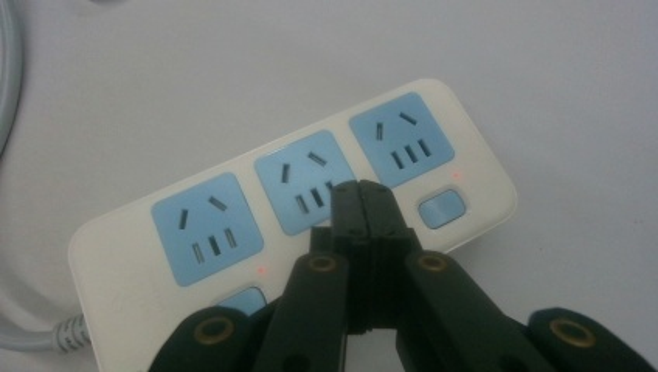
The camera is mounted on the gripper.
**How far should the jaws open to grab the small blue switch @ x=441, y=210?**
1.1 cm

**Quick question, how long is the small blue switch @ x=441, y=210?
(1) 3.2 cm
(2) 1.8 cm**
(2)

**Distance from the power strip @ x=199, y=245 to the small blue switch @ x=441, y=210?
(1) 4.8 cm
(2) 9.2 cm
(3) 2.5 cm**
(2)

**Need depth of the power strip from the camera.
(1) 12.4 cm
(2) 20.1 cm**
(1)

**Estimate the camera's range to the small blue switch @ x=441, y=210.
(1) 13.0 cm
(2) 28.2 cm
(3) 2.8 cm
(4) 6.0 cm**
(1)

